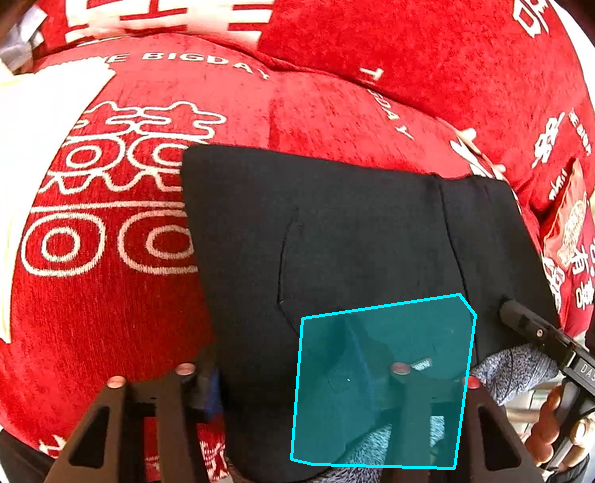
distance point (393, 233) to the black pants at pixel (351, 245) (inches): 1.2
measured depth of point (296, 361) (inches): 3.7
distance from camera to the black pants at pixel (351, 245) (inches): 4.8
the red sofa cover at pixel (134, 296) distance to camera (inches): 5.0
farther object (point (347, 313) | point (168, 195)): point (168, 195)
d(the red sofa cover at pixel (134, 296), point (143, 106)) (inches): 6.9
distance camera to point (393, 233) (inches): 5.2
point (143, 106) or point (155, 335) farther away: point (143, 106)
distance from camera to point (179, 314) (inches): 5.4
